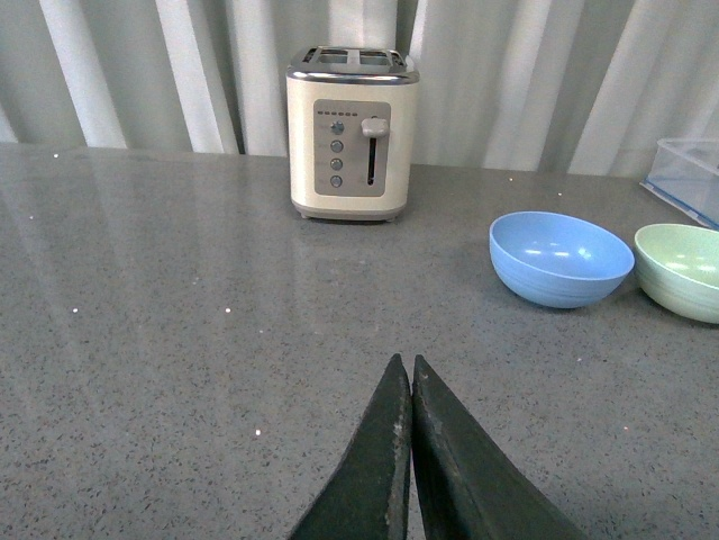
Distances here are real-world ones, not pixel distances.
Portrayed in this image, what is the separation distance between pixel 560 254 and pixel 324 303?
26.8 centimetres

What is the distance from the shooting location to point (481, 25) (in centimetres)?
66.9

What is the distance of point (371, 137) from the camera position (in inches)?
20.04

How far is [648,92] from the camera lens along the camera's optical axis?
2.356 feet

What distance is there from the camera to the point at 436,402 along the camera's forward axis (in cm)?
8.2

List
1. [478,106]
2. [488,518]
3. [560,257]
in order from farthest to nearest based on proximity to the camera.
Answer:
[478,106], [560,257], [488,518]

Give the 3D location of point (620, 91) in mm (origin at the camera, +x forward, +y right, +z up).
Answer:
(701, 413, 292)

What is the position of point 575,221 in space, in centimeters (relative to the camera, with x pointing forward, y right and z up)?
(48.6, 23.6, 6.0)

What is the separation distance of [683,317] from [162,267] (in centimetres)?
53.9

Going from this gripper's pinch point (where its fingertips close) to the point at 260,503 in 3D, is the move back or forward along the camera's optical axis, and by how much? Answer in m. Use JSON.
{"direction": "forward", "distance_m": 0.162}

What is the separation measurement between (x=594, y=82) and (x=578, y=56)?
0.05 metres

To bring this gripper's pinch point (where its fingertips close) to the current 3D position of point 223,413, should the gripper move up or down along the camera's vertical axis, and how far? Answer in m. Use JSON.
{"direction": "down", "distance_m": 0.076}

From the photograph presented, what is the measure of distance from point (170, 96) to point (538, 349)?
708 millimetres

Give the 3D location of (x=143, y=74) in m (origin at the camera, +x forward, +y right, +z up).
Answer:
(0.741, -0.360, 0.336)

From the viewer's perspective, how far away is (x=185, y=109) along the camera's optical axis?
2.509 ft

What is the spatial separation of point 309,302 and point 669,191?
61.8 centimetres

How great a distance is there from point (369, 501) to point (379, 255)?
466mm

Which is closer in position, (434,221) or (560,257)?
(560,257)

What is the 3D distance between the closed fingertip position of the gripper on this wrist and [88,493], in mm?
260

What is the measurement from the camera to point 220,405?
32.5cm

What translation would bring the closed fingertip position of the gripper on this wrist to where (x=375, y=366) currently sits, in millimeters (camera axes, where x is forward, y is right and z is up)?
(265, 5, -52)

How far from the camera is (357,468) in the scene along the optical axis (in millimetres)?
66

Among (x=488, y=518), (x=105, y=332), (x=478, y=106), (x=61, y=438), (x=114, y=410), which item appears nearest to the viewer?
(x=488, y=518)

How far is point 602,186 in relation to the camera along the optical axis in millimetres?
762

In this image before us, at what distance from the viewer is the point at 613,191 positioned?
2.416 feet

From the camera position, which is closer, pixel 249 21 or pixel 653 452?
pixel 653 452

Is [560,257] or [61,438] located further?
[560,257]
